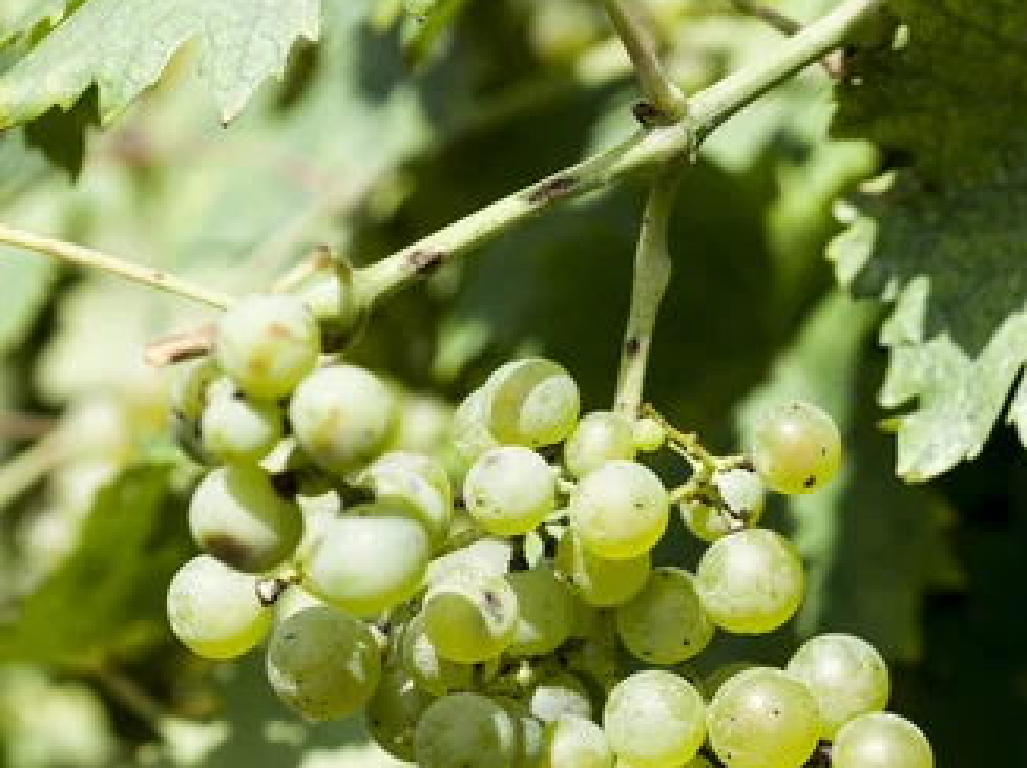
[request] Depth check: which is nearer the camera, the individual grape at column 367, row 558 or point column 984, row 55?
[reply] The individual grape at column 367, row 558.
[request] How far apart are point column 984, row 55 and the individual grape at column 367, row 558 in real space, point to point in metres?
[reply] ~0.149 m.
[request] how far away is point column 253, row 505 from the camera in this shot
Give it in metres.
[reply] ~0.389 m.
[request] Tell me the distance from the viewpoint to point column 196, row 391. Give it in metres.
[reply] ~0.394 m.
[request] From this vantage point, how far off is point column 559, row 417 in metres?
[reply] ~0.426 m.
[request] What's the distance between point column 253, row 505 and point column 559, row 417 in metres?
[reply] ~0.053 m.
